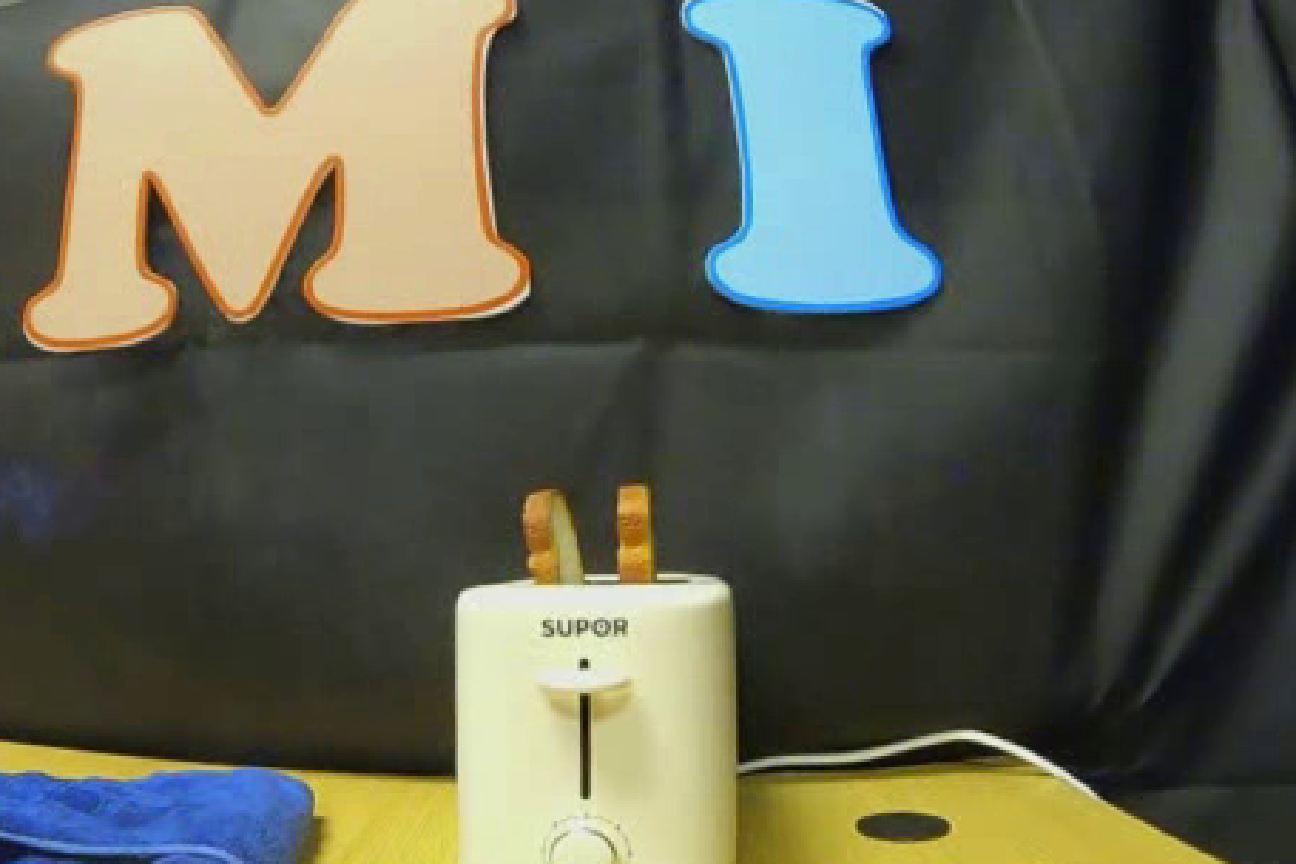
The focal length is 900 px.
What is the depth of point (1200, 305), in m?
0.537
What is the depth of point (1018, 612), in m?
0.599
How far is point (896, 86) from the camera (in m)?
0.589
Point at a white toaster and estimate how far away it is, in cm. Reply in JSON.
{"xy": [595, 666], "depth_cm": 38.4}
